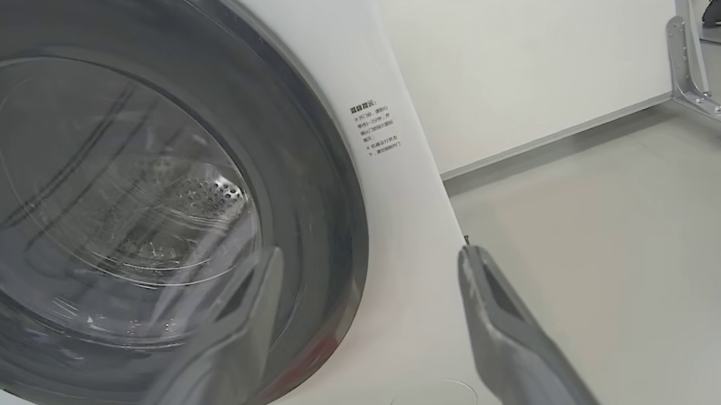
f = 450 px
(1) 2000 mm — is the wheeled partition at (700, 87) closer than that to the camera? Format: JSON
Solution: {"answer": true}
(2) Which of these is closer to the viewer: point (629, 174) or point (364, 89)? Format: JSON
Solution: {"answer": "point (364, 89)"}
(3) Which object has the greater depth, point (241, 239) or point (303, 197)? Format: JSON
Solution: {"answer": "point (241, 239)"}
